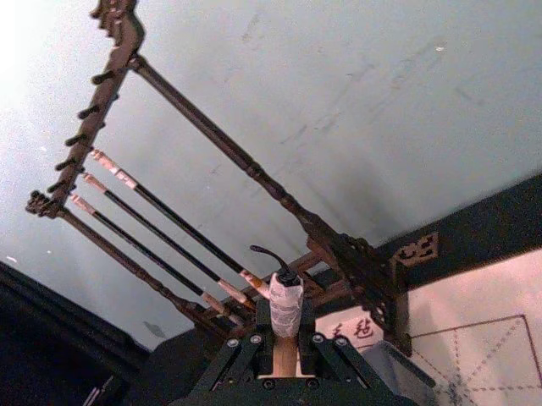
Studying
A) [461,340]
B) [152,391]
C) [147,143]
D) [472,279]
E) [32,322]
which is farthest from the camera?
[32,322]

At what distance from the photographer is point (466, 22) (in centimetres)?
25.9

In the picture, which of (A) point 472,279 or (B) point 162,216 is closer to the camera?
(A) point 472,279

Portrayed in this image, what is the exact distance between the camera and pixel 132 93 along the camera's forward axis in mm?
406

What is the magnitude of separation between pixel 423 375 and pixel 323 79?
26.6 centimetres

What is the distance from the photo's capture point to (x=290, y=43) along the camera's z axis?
31.0cm

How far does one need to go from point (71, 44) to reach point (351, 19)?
32.8cm

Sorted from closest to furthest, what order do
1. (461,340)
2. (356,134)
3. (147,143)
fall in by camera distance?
1. (461,340)
2. (356,134)
3. (147,143)

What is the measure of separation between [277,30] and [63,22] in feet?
0.84

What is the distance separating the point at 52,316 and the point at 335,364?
39.21 inches

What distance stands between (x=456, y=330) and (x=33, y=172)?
676mm

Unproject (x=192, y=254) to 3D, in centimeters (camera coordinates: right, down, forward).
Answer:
(-13.5, 9.0, 58.9)

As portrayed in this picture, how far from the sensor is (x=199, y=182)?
469 mm

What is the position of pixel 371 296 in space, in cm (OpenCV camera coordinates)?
(9.2, 8.4, 29.8)

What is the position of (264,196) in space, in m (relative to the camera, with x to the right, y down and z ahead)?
(-0.006, -0.009, 0.448)

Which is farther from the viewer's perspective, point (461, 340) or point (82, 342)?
point (82, 342)

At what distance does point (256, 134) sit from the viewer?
0.39 meters

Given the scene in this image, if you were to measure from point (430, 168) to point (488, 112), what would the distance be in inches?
2.89

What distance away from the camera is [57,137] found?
51.2 cm

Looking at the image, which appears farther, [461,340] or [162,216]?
[162,216]

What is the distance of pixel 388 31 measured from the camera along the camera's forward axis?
11.01 inches

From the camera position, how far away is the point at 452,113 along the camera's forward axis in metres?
0.30

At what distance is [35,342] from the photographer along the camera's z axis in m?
0.86
